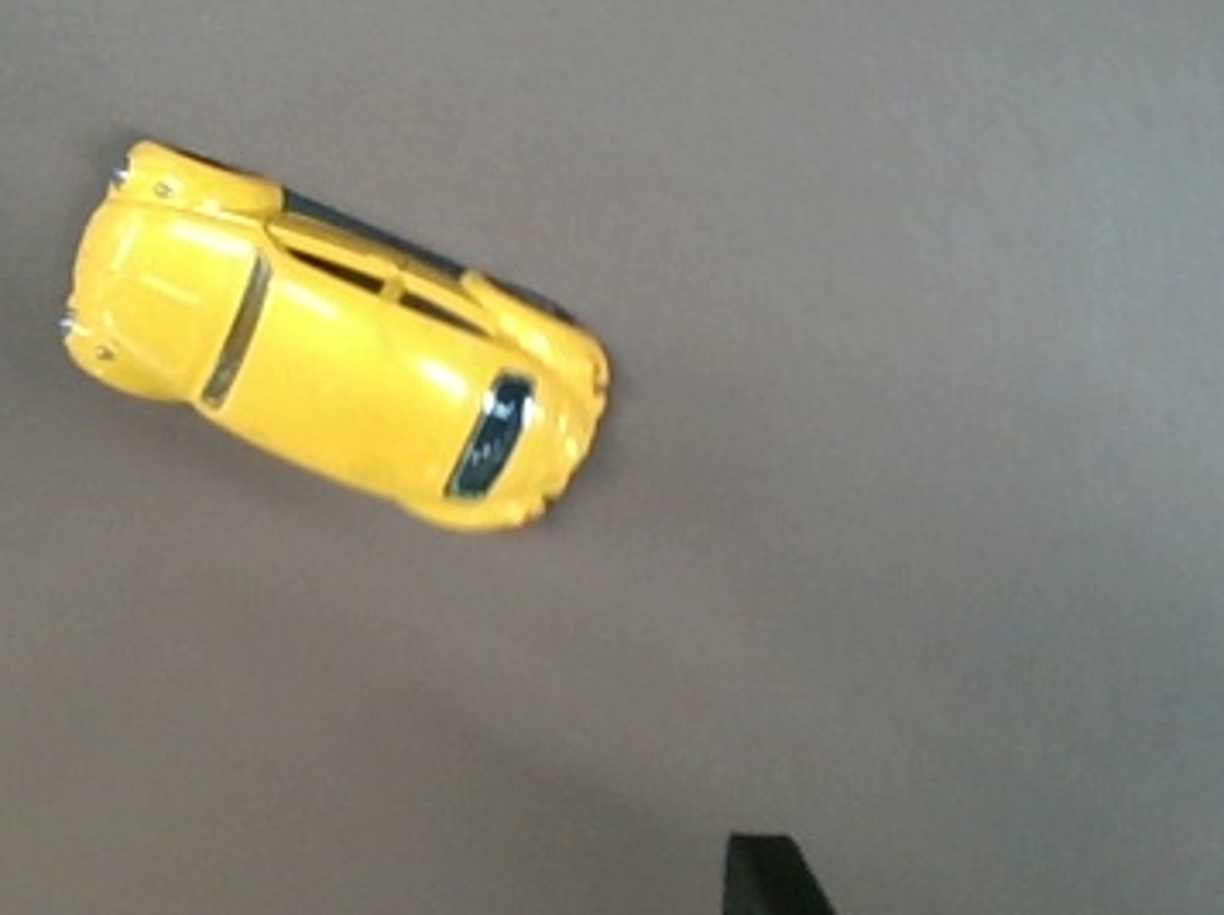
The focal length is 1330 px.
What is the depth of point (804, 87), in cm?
25.1
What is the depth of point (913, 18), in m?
0.25
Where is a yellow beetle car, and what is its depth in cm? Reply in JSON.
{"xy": [420, 382], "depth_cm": 23.8}
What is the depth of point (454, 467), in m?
0.24
